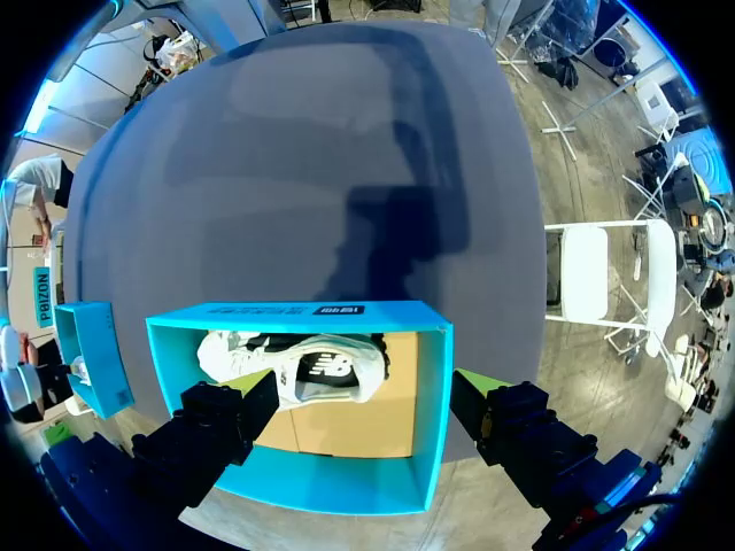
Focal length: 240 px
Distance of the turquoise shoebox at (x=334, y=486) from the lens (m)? 0.288 m
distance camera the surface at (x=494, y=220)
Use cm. 33.7 cm
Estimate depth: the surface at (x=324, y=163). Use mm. 340 mm
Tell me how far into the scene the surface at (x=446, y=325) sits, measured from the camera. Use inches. 8.2 in
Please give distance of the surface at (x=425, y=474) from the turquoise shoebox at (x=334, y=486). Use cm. 15.3 cm
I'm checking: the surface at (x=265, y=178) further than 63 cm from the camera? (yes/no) no
